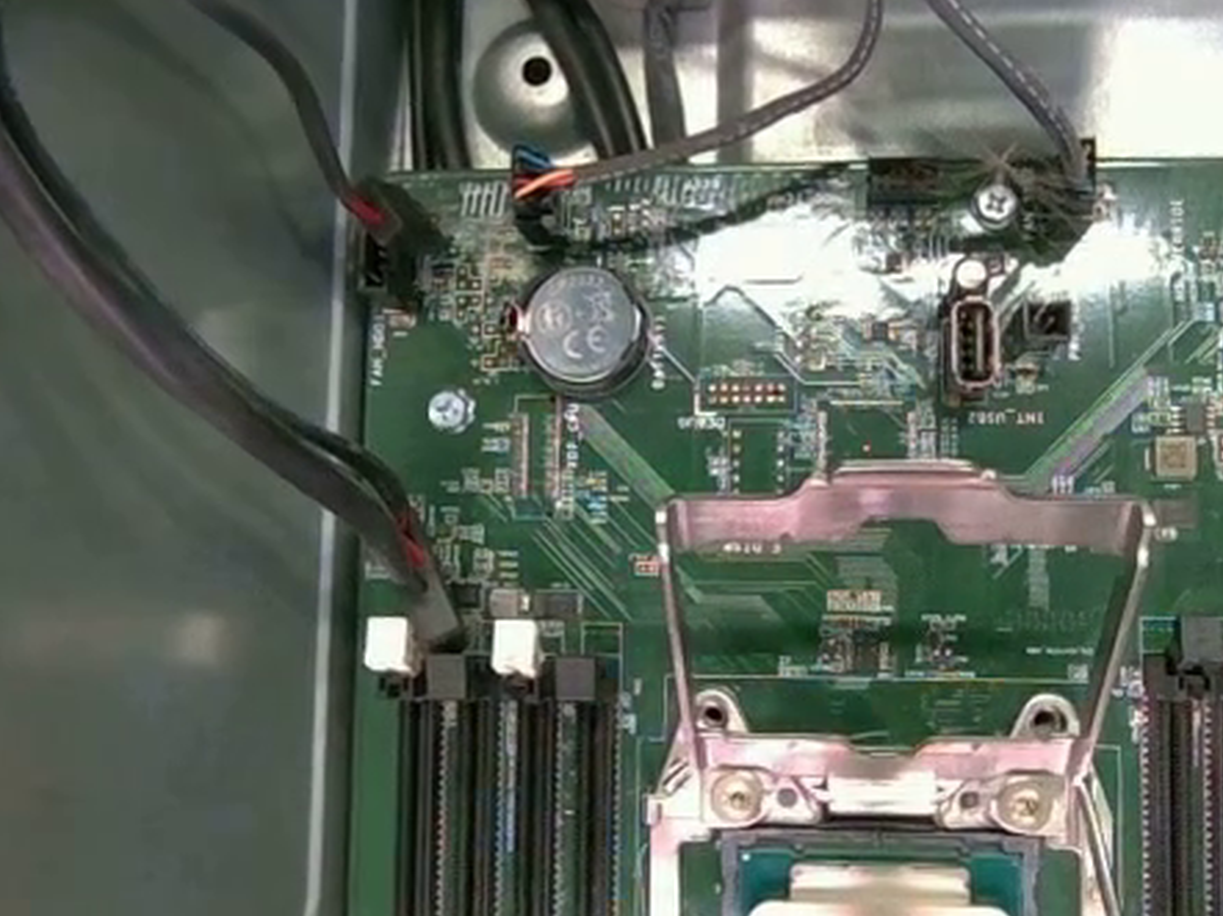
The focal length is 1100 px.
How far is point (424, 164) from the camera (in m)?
0.199
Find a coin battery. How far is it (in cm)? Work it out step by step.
Location: (582, 327)
Edge pixels: (526, 359), (642, 301)
Apparent size = √((642 − 526)² + (359 − 301)²) = 130 px
Real size ≈ 2.1 cm
Depth = focal length × real size / apparent size = 1100 × 2.1 / 130 = 17.8 cm
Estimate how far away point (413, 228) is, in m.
0.184
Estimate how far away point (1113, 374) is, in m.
0.185
